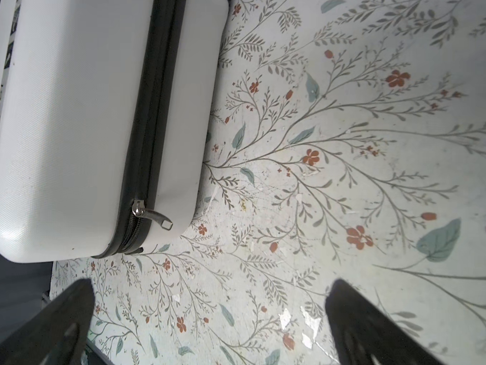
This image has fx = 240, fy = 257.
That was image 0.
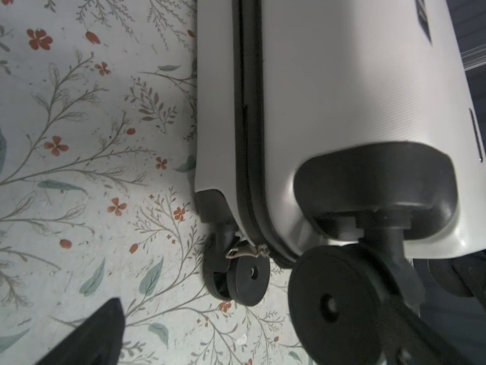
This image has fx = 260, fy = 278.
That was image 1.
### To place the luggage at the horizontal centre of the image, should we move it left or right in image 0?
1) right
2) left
1

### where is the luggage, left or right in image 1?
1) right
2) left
1

